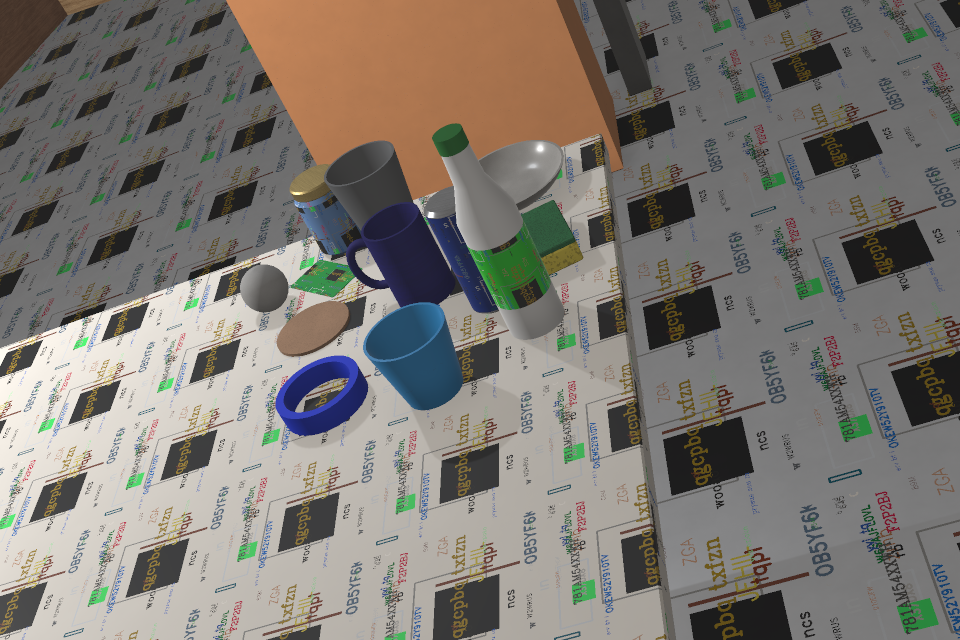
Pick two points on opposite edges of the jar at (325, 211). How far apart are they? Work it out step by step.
True span ≈ 5.1 cm
Endpoints: (304, 221), (341, 204)
Span in the image = √((341 - 304)² + (221 - 204)²) = 41 px
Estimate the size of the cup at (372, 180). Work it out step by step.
True span ≈ 8.0 cm
Endpoints: (338, 198), (400, 166)
Span in the image = √((400 - 338)² + (198 - 166)²) = 70 px
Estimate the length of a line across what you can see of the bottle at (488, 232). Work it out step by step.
True span ≈ 5.8 cm
Endpoints: (466, 244), (521, 217)
Span in the image = √((521 - 466)² + (244 - 217)²) = 61 px
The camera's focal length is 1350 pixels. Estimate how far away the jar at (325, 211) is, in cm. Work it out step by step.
Depth = focal length × true span / span in the image = 1350 × 5.1 / 41 = 167.9 cm
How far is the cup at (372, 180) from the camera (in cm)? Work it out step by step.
Depth = focal length × true span / span in the image = 1350 × 8.0 / 70 = 154.3 cm
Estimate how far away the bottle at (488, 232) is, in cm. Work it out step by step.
Depth = focal length × true span / span in the image = 1350 × 5.8 / 61 = 128.4 cm
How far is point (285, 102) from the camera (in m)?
2.687
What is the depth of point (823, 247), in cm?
230.2
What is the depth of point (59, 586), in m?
1.338
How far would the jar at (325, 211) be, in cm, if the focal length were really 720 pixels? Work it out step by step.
Depth = focal length × true span / span in the image = 720 × 5.1 / 41 = 89.6 cm
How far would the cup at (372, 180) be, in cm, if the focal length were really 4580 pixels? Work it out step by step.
Depth = focal length × true span / span in the image = 4580 × 8.0 / 70 = 523.4 cm
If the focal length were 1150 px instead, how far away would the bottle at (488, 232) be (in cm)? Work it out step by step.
Depth = focal length × true span / span in the image = 1150 × 5.8 / 61 = 109.3 cm
